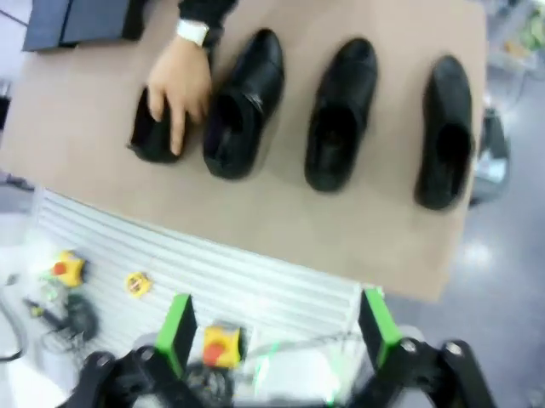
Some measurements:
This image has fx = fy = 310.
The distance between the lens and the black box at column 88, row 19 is 0.507 m.
